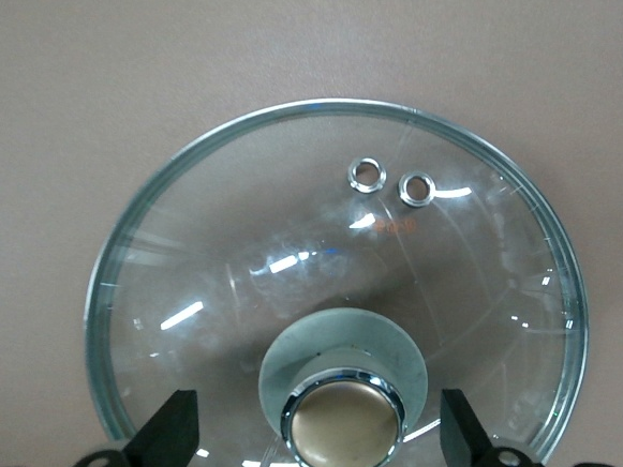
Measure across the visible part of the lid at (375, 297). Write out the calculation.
Physical size ~ 23.8 cm
Edges: (89, 297), (584, 297)
Size in pixels = 584 - 89 = 495 px
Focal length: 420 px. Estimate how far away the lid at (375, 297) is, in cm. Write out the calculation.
Depth = focal length * physical size / size in pixels = 420 * 23.8 / 495 = 20.2 cm
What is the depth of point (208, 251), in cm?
19.4
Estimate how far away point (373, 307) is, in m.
0.20
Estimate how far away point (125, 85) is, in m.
0.18
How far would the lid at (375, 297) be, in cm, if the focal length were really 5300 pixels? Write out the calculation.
Depth = focal length * physical size / size in pixels = 5300 * 23.8 / 495 = 254.8 cm
